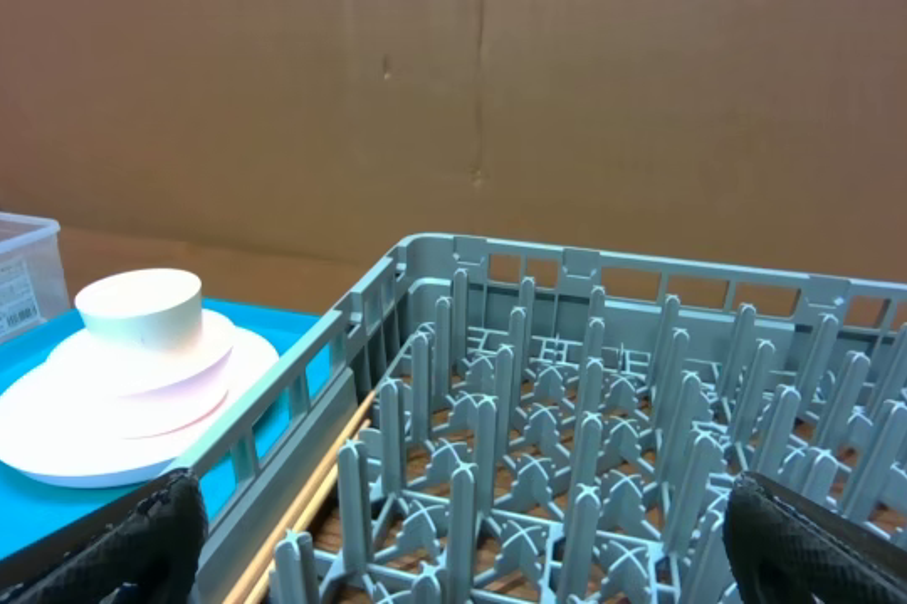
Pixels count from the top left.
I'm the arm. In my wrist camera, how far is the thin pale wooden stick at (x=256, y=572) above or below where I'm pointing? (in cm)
Down 14.9 cm
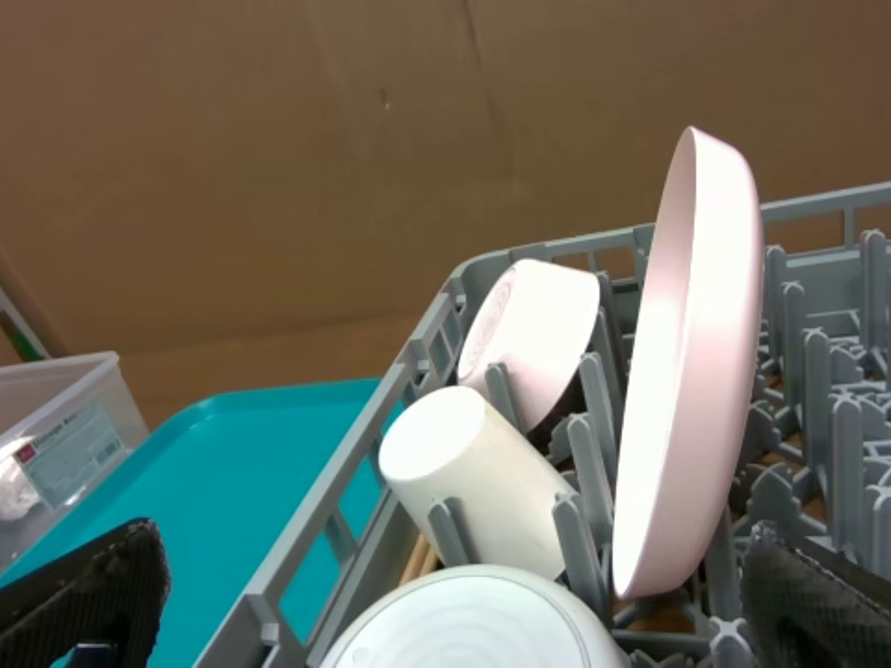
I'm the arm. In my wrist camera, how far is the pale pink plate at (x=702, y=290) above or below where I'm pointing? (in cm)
Up 1.3 cm
